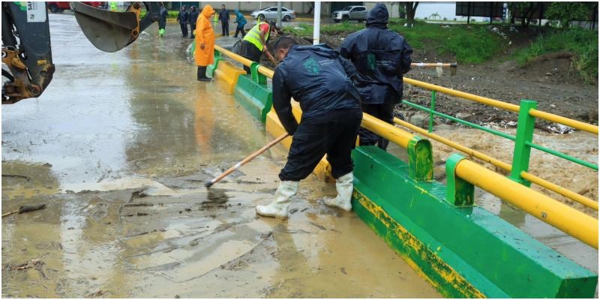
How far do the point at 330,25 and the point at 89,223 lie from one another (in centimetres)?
2666

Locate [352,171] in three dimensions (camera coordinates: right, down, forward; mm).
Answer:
(431, 177, 4820)

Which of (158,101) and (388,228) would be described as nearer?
(388,228)

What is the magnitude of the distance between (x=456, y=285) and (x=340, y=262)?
2.85ft

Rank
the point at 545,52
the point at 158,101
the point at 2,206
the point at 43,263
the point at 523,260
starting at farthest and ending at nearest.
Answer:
the point at 545,52 > the point at 158,101 > the point at 2,206 > the point at 43,263 > the point at 523,260

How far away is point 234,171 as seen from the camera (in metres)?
5.98

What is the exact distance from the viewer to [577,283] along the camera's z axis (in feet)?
9.05

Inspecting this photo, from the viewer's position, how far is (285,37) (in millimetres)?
4742

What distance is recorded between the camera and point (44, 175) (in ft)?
18.9

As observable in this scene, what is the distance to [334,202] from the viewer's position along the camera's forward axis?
16.4ft

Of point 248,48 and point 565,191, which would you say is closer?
point 565,191

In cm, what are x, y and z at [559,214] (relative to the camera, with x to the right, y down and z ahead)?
(118, 29, 266)

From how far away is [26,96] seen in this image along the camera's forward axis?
618 cm

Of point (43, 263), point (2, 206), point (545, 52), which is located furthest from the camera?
point (545, 52)

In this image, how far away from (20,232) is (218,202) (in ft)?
5.18

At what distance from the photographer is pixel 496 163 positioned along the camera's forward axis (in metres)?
5.39

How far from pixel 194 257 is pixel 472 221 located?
186 cm

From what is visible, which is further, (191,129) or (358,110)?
(191,129)

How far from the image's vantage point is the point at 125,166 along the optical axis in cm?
614

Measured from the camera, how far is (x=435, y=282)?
3639 mm

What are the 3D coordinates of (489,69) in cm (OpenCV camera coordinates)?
(729, -310, 2245)

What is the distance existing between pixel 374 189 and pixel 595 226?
2284 millimetres

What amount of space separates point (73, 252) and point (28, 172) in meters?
2.21
